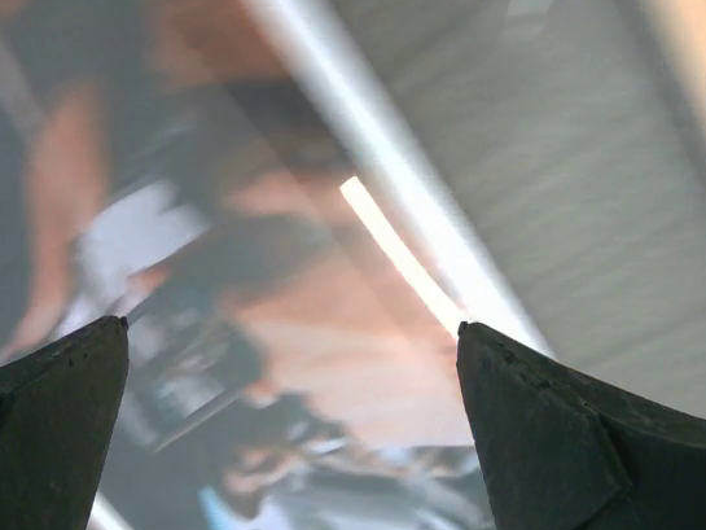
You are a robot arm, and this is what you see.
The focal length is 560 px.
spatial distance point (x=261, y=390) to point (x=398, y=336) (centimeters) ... 8
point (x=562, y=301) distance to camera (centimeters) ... 25
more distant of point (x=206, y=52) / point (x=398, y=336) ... point (x=398, y=336)
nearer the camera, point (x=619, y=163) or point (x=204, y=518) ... point (x=619, y=163)
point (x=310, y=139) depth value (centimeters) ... 23
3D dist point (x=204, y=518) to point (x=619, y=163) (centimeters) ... 30
